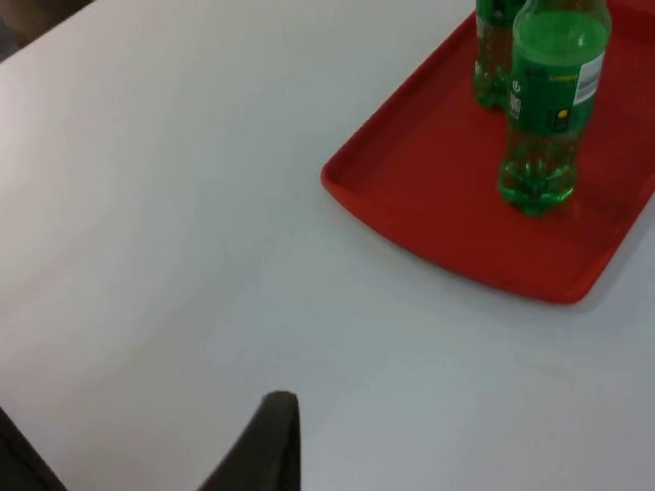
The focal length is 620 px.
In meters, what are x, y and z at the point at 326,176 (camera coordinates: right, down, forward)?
(0.001, -0.081, 0.577)

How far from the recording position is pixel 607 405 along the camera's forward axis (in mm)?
431

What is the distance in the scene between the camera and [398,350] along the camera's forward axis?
47.9cm

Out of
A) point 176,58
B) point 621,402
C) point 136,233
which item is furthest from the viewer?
point 176,58

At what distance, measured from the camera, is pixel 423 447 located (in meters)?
0.434

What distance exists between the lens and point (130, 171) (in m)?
0.645

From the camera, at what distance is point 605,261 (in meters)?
0.485

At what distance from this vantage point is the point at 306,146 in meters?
0.624

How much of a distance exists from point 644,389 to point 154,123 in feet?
1.751

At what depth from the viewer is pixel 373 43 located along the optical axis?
0.701 meters

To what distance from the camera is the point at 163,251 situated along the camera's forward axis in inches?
22.65

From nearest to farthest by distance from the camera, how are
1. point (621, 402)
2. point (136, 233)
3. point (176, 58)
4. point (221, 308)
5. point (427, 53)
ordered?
point (621, 402)
point (221, 308)
point (136, 233)
point (427, 53)
point (176, 58)

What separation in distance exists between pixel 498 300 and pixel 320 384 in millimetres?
154

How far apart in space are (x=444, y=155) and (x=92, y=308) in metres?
0.346

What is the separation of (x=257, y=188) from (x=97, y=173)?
0.178 metres

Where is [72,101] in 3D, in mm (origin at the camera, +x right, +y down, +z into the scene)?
(-294, -187, 728)

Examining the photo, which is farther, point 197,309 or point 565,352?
point 197,309

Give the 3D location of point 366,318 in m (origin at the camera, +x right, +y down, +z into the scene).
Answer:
(0.033, 0.044, 0.500)

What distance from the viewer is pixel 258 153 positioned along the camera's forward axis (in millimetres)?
630

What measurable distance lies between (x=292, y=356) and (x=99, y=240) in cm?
23.5

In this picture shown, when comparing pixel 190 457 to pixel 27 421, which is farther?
pixel 27 421

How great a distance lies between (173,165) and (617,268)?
0.424 metres

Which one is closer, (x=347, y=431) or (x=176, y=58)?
(x=347, y=431)
